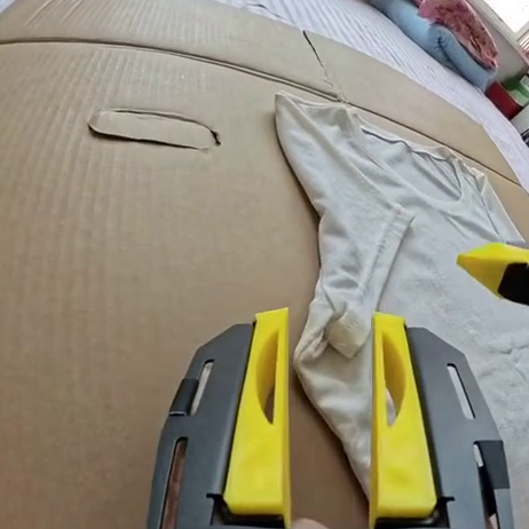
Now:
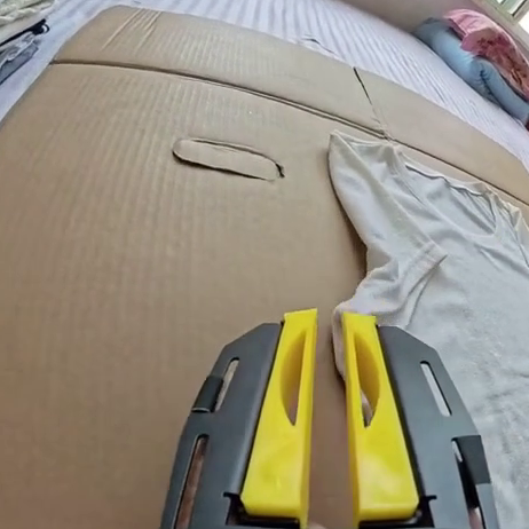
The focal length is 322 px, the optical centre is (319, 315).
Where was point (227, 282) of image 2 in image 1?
[149, 273]
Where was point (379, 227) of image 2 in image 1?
[336, 195]
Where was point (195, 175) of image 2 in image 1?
[113, 150]
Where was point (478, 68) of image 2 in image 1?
[435, 35]
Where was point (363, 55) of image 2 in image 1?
[314, 20]
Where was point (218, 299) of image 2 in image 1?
[138, 295]
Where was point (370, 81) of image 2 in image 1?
[321, 45]
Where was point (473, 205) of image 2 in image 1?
[437, 170]
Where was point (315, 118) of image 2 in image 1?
[259, 80]
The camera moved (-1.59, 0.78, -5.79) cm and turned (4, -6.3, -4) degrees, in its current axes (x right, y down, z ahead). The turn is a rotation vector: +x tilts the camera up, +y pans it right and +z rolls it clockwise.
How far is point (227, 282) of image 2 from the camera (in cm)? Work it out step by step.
In image 1: (149, 273)
Lens distortion: too large to triangulate
Depth ≈ 31.0 cm
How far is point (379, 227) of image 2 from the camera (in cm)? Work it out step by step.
In image 1: (336, 195)
Lens distortion: small
Corrected for the turn = (336, 195) rotated by (-4, 6.3, 4) degrees = (379, 221)
Parallax in y = 221 − 227 = -6 px, too small to triangulate
Depth ≈ 43.5 cm
